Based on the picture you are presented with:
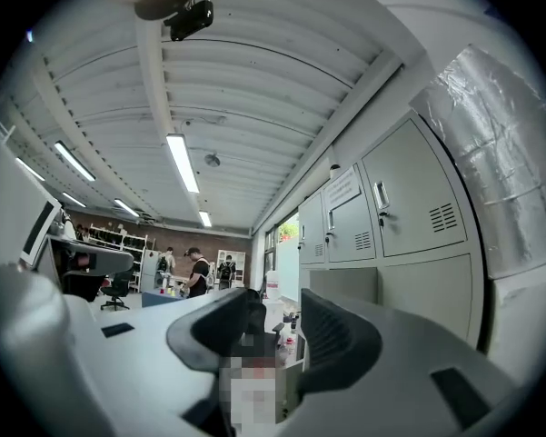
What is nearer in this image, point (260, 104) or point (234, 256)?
point (260, 104)

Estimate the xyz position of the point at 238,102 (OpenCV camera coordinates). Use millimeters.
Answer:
(-358, -1212, 1164)

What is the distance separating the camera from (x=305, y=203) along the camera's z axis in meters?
0.96

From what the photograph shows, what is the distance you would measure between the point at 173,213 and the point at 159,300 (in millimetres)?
3204

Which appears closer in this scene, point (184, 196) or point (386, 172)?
point (386, 172)

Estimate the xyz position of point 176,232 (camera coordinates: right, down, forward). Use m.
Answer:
(-3.472, 0.468, 4.335)

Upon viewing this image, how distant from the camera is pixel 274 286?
6.502 feet

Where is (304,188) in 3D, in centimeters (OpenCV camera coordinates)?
(50.9, -48.4, 214.4)

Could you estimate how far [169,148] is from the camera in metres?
1.28

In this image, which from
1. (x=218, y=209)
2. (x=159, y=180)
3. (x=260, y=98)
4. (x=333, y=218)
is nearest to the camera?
(x=333, y=218)

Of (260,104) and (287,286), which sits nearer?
(260,104)

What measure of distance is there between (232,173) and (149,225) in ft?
14.39

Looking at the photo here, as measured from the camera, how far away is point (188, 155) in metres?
1.41

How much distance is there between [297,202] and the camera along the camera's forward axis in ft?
8.54

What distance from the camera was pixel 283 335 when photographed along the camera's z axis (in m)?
1.60

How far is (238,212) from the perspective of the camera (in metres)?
3.89

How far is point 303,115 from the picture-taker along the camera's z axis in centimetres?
131.7

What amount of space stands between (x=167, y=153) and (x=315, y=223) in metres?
2.05

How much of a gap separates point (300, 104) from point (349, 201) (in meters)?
1.29

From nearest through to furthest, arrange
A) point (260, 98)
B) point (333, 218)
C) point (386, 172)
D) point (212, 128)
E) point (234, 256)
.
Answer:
1. point (386, 172)
2. point (333, 218)
3. point (260, 98)
4. point (212, 128)
5. point (234, 256)

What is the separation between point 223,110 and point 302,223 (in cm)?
146.1

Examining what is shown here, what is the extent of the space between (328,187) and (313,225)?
0.801 ft

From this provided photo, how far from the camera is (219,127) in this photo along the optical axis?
4.716 ft
